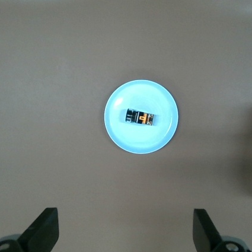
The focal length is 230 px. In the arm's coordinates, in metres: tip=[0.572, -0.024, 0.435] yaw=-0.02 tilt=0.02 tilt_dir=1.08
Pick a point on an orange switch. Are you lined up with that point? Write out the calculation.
Orange switch: pixel (141, 117)
Where the gripper would land: (134, 147)
Error right in the image ~ 0.018 m
Error up in the image ~ 0.077 m
Image right, in the arm's axes = (cos(yaw), sin(yaw)) = (cos(-0.02), sin(-0.02)) = (1.000, -0.020)
Image up, in the arm's axes = (-sin(yaw), cos(yaw)) = (0.020, 1.000)
Move = error right * image right + error up * image up = 0.018 * (1.000, -0.020) + 0.077 * (0.020, 1.000) = (0.020, 0.077) m
Goal = tip + move = (0.572, -0.024) + (0.020, 0.077) = (0.592, 0.053) m
Distance to move = sqrt(0.020**2 + 0.077**2) = 0.080 m
Lined up (within 0.02 m)? 0.080 >= 0.02, so no
